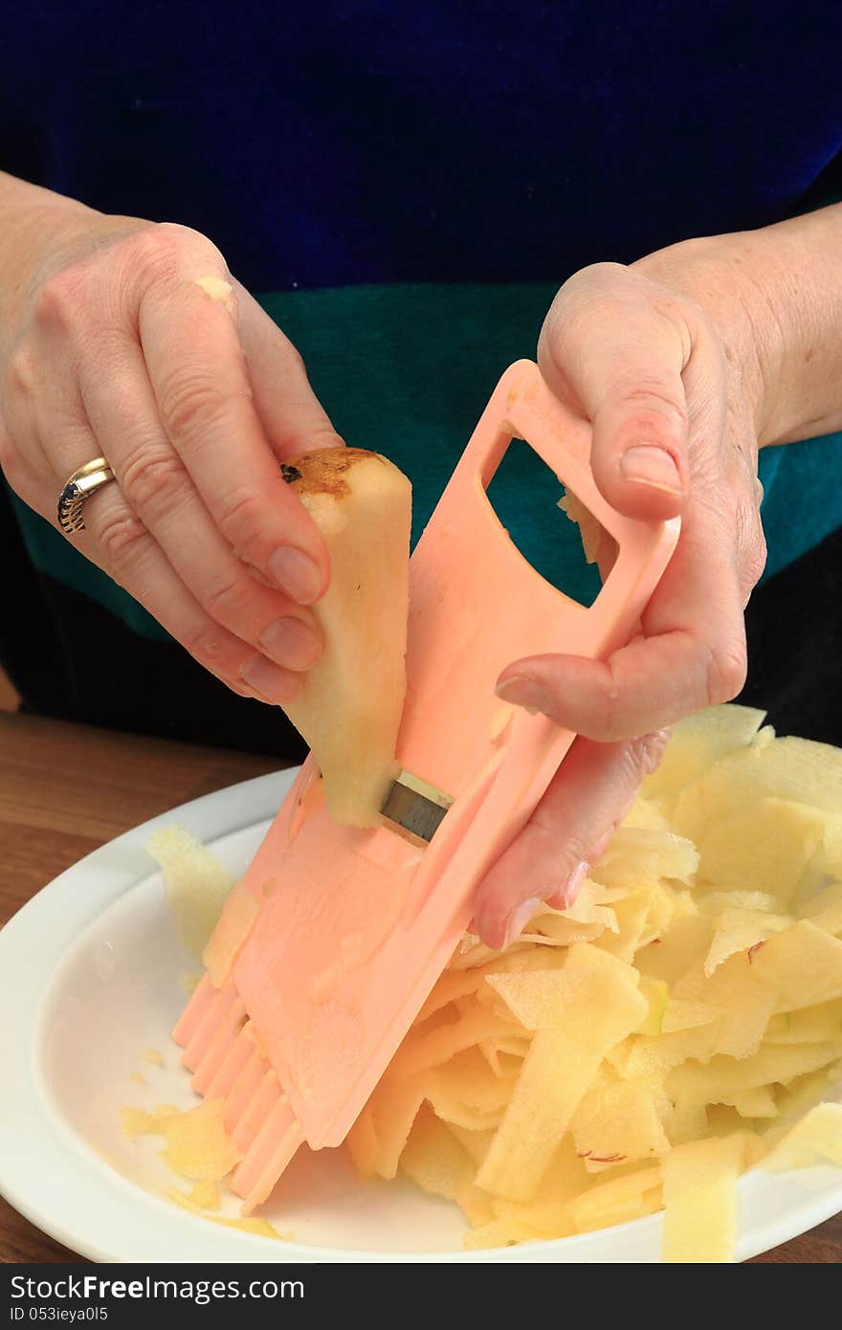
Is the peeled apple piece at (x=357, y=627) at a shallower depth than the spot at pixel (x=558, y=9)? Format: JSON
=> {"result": true}
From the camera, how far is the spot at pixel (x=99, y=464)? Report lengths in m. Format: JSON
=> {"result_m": 0.57}
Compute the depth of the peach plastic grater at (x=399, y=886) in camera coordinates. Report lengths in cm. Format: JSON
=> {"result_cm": 55}
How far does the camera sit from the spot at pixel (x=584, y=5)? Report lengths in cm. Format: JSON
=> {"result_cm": 68}
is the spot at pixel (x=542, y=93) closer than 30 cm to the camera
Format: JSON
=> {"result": false}
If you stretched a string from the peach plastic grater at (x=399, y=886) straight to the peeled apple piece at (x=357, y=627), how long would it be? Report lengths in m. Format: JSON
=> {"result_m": 0.07}
